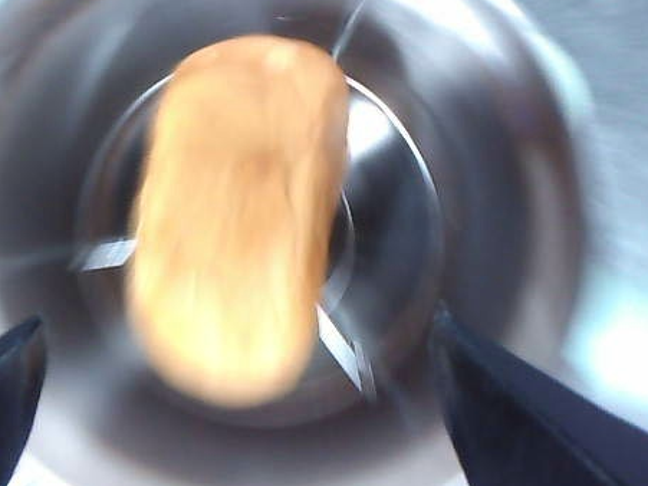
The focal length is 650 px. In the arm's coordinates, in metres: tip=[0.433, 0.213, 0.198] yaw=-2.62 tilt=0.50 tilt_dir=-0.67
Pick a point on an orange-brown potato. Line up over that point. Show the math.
Orange-brown potato: at (240, 214)
Where the gripper would land: (264, 321)
Offset right in the image ~ -0.006 m
Offset up in the image ~ 0.024 m
Image right, in the arm's axes = (cos(yaw), sin(yaw)) = (cos(-2.62), sin(-2.62)) = (-0.867, -0.498)
Image up, in the arm's axes = (-sin(yaw), cos(yaw)) = (0.498, -0.867)
Move = offset right * image right + offset up * image up = -0.006 * (-0.867, -0.498) + 0.024 * (0.498, -0.867) = (0.017, -0.018) m
New position = tip + move = (0.433, 0.213) + (0.017, -0.018) = (0.450, 0.195) m
Distance to move = sqrt(0.017**2 + (-0.018)**2) = 0.025 m
Lined up to begin with (within 0.02 m)? 0.025 >= 0.02, so no
